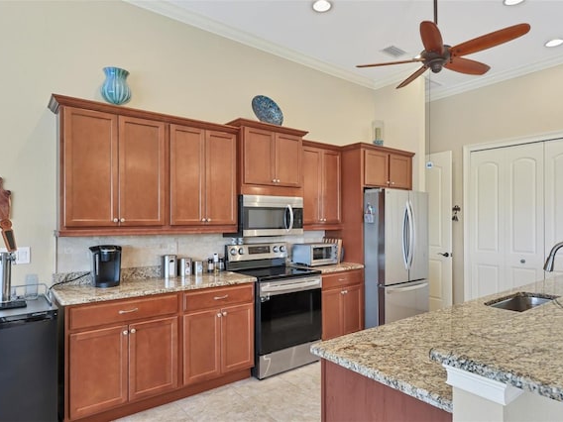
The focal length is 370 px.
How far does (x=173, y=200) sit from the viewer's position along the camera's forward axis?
3101mm

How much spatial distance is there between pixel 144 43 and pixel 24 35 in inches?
34.8

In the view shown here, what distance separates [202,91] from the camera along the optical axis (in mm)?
3650

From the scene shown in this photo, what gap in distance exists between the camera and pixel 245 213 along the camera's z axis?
3493 millimetres

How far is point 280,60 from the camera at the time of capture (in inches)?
166

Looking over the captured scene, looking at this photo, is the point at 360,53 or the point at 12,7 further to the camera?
the point at 360,53

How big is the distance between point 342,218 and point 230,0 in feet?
8.29

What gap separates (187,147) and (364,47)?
7.43 feet

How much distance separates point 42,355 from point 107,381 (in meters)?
0.47

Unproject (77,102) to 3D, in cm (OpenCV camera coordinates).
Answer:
(-144, -77, 267)

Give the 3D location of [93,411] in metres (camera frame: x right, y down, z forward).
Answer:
(-1.24, 1.33, 2.49)

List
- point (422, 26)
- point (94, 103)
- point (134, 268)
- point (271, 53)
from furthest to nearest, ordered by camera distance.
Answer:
point (271, 53), point (134, 268), point (94, 103), point (422, 26)

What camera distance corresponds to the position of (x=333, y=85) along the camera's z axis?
4.73 m

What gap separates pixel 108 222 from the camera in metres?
2.79

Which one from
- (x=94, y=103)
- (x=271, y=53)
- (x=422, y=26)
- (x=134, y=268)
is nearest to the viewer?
(x=422, y=26)

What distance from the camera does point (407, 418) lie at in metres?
1.17

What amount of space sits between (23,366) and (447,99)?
17.8ft

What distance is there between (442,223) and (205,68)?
354 cm

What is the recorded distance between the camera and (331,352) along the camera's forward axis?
138 centimetres

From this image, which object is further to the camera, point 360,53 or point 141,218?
point 360,53

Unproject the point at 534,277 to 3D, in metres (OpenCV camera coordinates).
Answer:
(2.93, 0.77, 4.27)

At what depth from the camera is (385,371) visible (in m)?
1.20

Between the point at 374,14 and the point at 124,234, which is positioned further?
the point at 374,14
